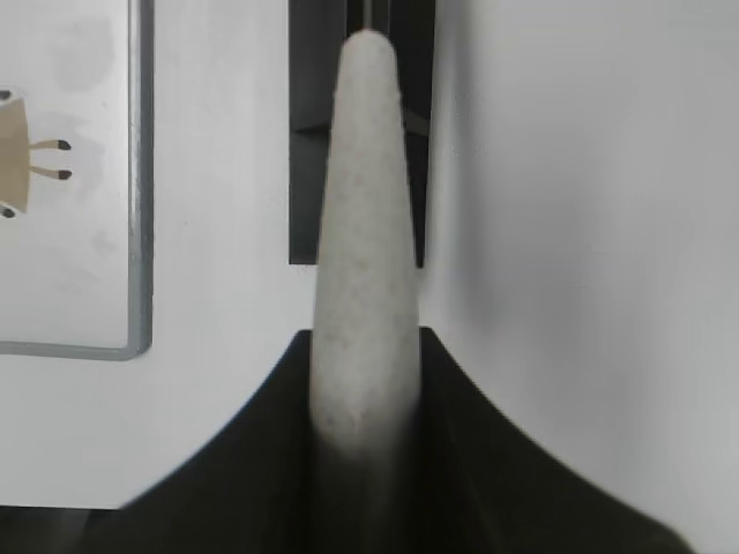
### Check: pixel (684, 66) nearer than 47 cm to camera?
Yes.

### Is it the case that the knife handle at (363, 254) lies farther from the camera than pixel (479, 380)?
No.

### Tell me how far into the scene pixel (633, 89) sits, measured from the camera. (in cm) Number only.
32.5

